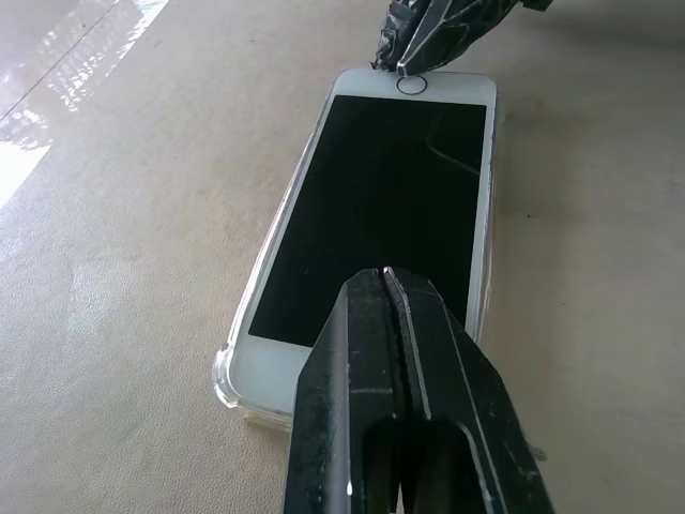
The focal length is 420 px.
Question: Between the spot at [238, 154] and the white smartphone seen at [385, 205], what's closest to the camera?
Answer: The nearer one is the white smartphone seen at [385, 205].

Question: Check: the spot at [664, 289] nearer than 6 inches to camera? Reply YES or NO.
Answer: YES

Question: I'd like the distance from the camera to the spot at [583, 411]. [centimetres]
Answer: That's 9.1 centimetres.

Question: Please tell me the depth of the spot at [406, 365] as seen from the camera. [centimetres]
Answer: About 6.2 centimetres.

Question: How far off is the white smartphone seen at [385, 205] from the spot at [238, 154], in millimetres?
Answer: Close to 61 millimetres.

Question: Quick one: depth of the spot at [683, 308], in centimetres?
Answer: The depth is 10.0 centimetres.

